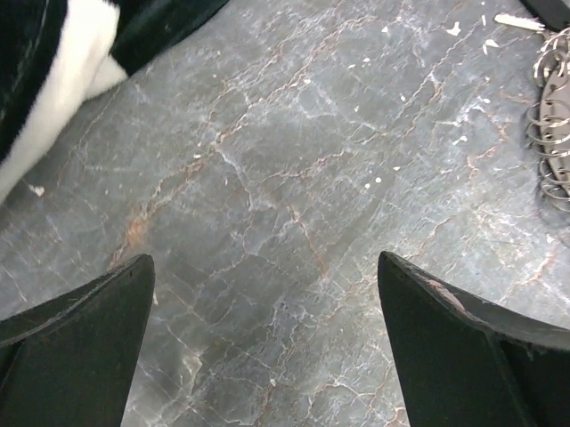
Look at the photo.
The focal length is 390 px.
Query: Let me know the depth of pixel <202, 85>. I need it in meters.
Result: 0.221
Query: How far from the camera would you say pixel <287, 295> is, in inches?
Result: 7.8
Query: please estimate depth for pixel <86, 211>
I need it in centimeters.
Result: 19.7
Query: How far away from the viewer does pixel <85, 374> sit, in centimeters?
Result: 9.1
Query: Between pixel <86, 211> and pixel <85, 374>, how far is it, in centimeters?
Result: 12.6
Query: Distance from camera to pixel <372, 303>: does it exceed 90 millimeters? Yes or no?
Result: yes
